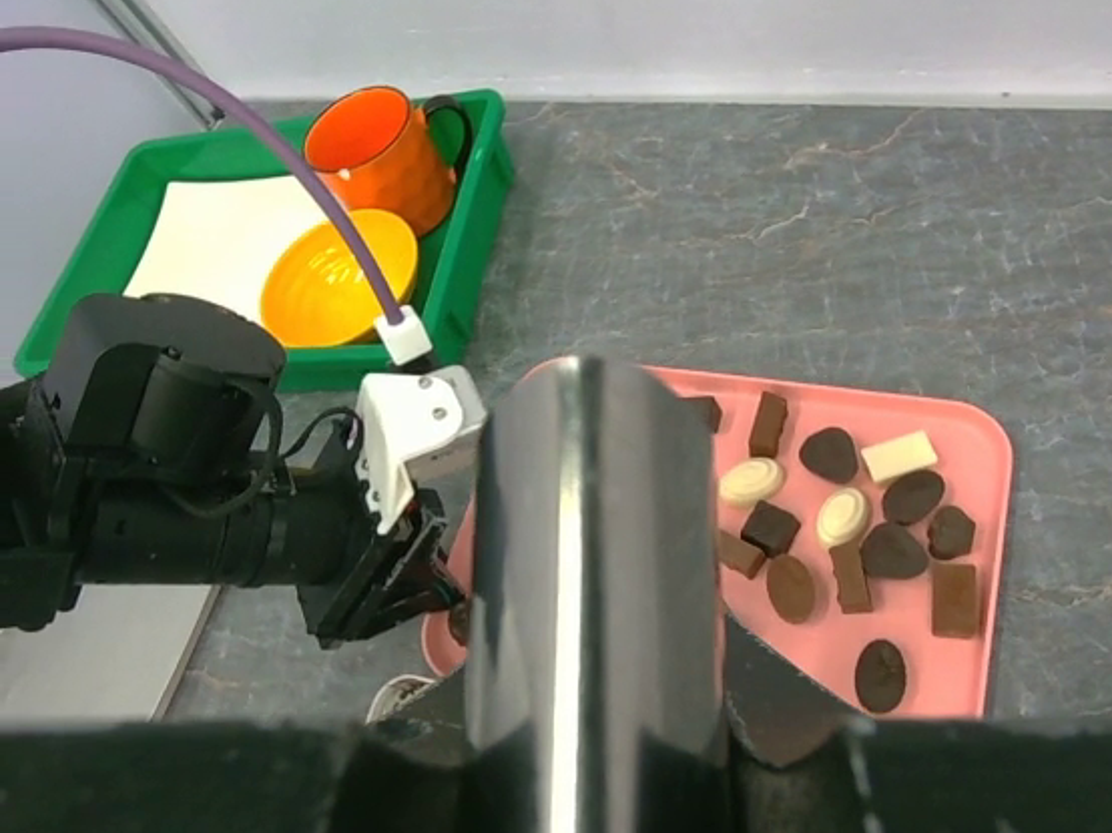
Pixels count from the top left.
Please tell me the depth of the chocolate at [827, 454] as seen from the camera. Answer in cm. 44.1 centimeters
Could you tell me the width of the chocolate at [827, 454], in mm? 33 millimeters
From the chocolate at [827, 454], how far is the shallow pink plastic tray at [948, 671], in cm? 13.0 centimeters
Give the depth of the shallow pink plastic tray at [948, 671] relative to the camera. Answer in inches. 15.3 inches
